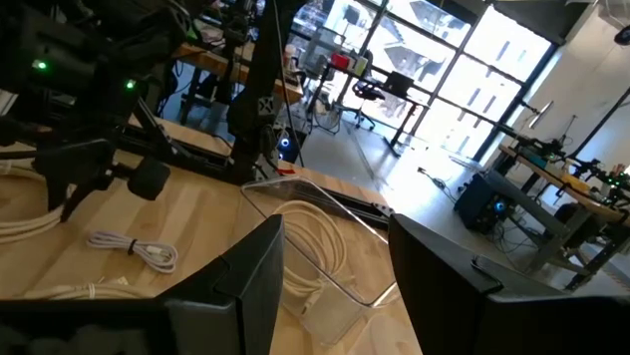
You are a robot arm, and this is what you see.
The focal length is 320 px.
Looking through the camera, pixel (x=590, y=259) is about 2.9 metres away.
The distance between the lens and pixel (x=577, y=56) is 4.3 metres.
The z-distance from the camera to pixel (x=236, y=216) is 0.6 metres.
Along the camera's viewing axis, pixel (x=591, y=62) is 4.2 metres out.
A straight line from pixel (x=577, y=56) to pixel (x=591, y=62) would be 0.2 metres long.
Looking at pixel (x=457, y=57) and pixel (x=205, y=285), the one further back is pixel (x=457, y=57).
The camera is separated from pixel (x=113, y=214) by 0.4 metres.
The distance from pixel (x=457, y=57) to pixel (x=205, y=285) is 5.2 metres.
